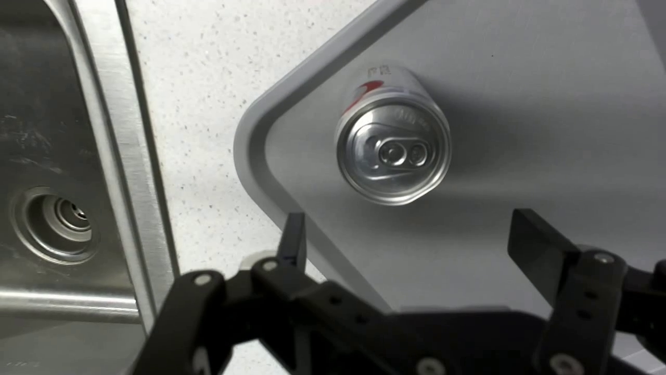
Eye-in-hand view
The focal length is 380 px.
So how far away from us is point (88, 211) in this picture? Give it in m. 0.489 m, roughly.
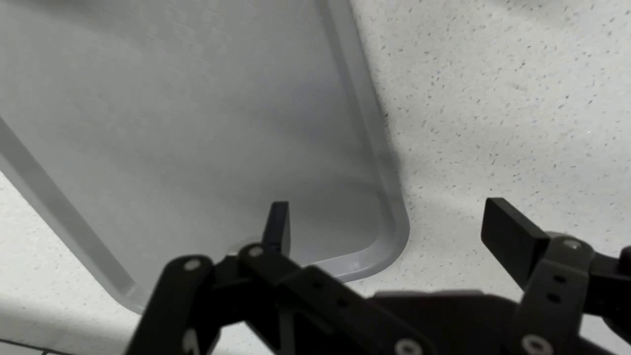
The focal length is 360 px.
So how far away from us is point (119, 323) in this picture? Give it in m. 0.412 m, roughly.
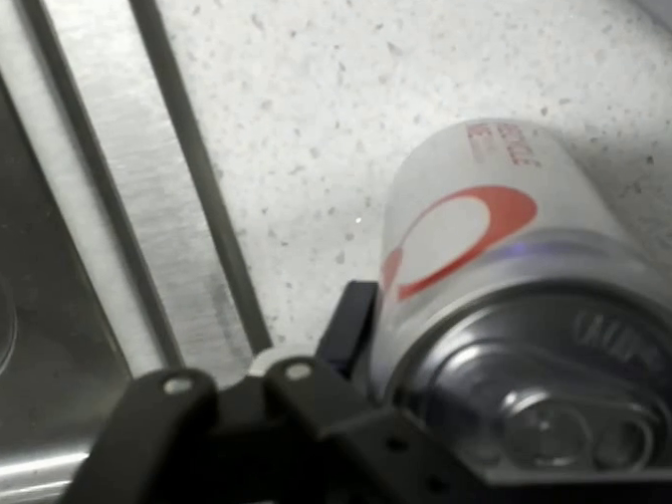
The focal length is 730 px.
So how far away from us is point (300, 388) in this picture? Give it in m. 0.114 m, roughly.
